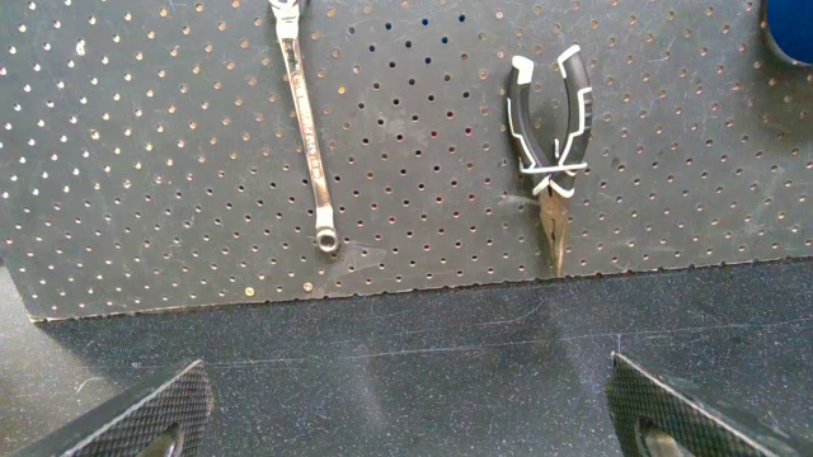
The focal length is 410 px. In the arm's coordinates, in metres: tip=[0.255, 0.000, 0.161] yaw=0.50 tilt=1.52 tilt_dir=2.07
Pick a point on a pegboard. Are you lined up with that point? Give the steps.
Pegboard: pixel (156, 202)
Spot straight below the gripper: below the picture
Error right in the picture ≈ -0.216 m
Error up in the picture ≈ 0.223 m
Picture right, in the arm's axes = (cos(yaw), sin(yaw)) = (cos(0.50), sin(0.50)) = (0.878, 0.479)
Picture up, in the arm's axes = (-sin(yaw), cos(yaw)) = (-0.479, 0.878)
Move = error right * picture right + error up * picture up = -0.216 * (0.878, 0.479) + 0.223 * (-0.479, 0.878) = (-0.296, 0.092) m
Goal = tip + move = (0.255, 0.000) + (-0.296, 0.092) = (-0.041, 0.092) m
Distance to move = sqrt((-0.296)^2 + 0.092^2) = 0.310 m
Lined up (within 0.02 m)? 0.310 >= 0.02, so no
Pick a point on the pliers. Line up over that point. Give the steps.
Pliers: pixel (549, 164)
Spot straight below the gripper: below the picture
Error right in the picture ≈ 0.098 m
Error up in the picture ≈ 0.233 m
Picture right, in the arm's axes = (cos(yaw), sin(yaw)) = (cos(0.50), sin(0.50)) = (0.878, 0.479)
Picture up, in the arm's axes = (-sin(yaw), cos(yaw)) = (-0.479, 0.878)
Move = error right * picture right + error up * picture up = 0.098 * (0.878, 0.479) + 0.233 * (-0.479, 0.878) = (-0.026, 0.252) m
Goal = tip + move = (0.255, 0.000) + (-0.026, 0.252) = (0.229, 0.252) m
Distance to move = sqrt((-0.026)^2 + 0.252^2) = 0.253 m
Already lined up (within 0.02 m)? 0.253 >= 0.02, so no
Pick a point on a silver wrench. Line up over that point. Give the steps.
Silver wrench: pixel (288, 43)
Spot straight below the gripper: below the picture
Error right in the picture ≈ -0.083 m
Error up in the picture ≈ 0.232 m
Picture right, in the arm's axes = (cos(yaw), sin(yaw)) = (cos(0.50), sin(0.50)) = (0.878, 0.479)
Picture up, in the arm's axes = (-sin(yaw), cos(yaw)) = (-0.479, 0.878)
Move = error right * picture right + error up * picture up = -0.083 * (0.878, 0.479) + 0.232 * (-0.479, 0.878) = (-0.184, 0.164) m
Goal = tip + move = (0.255, 0.000) + (-0.184, 0.164) = (0.071, 0.164) m
Distance to move = sqrt((-0.184)^2 + 0.164^2) = 0.246 m
Already lined up (within 0.02 m)? 0.246 >= 0.02, so no
